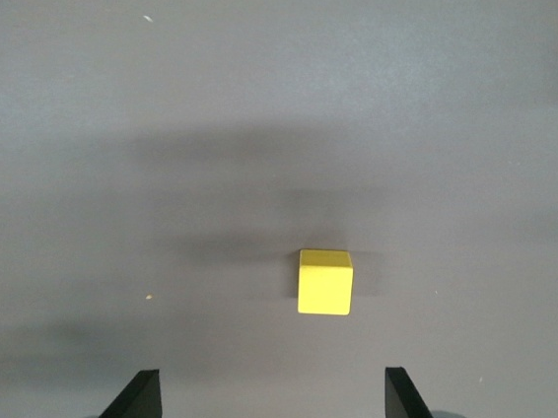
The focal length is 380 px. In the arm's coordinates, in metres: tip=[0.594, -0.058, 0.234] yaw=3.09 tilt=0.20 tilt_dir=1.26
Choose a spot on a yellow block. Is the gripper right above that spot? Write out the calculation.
Yellow block: pixel (325, 274)
Going straight down, the gripper lands at: (296, 224)
Gap right in the picture ≈ 0.029 m
Gap up in the picture ≈ -0.036 m
Picture right, in the arm's axes = (cos(yaw), sin(yaw)) = (cos(3.09), sin(3.09)) = (-0.999, 0.052)
Picture up, in the arm's axes = (-sin(yaw), cos(yaw)) = (-0.052, -0.999)
Move = gap right × picture right + gap up × picture up = 0.029 × (-0.999, 0.052) + (-0.036) × (-0.052, -0.999) = (-0.027, 0.037) m
Goal = tip + move = (0.594, -0.058) + (-0.027, 0.037) = (0.567, -0.021) m
Length of the move = √((-0.027)² + 0.037²) = 0.046 m
Lined up (within 0.02 m)? 0.046 ≥ 0.02, so no
